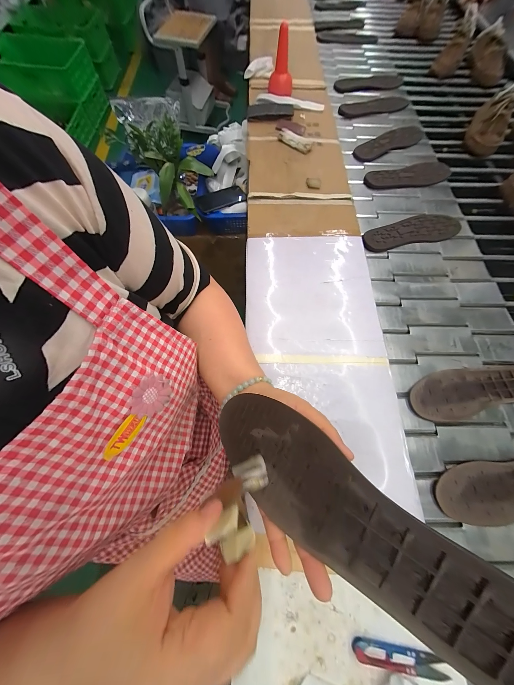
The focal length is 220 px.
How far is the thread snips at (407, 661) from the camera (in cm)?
24.7
